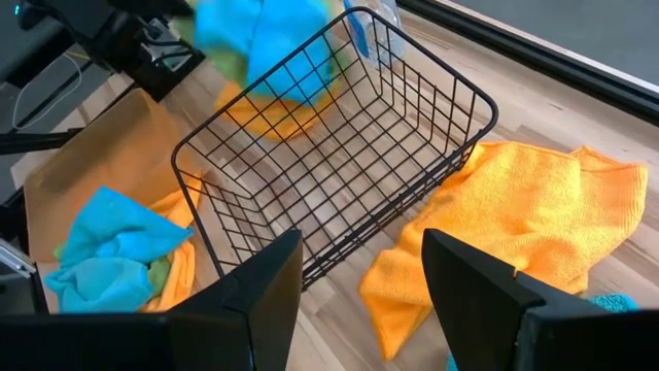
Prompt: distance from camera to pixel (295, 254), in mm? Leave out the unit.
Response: 88

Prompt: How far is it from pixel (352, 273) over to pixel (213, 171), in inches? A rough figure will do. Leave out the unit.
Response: 11

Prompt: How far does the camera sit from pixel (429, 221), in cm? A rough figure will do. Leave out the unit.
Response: 37

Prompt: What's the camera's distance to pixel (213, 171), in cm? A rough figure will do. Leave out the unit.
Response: 52

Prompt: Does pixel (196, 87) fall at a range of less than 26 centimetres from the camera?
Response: Nope.

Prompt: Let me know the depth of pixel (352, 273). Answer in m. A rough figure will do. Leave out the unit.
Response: 0.39

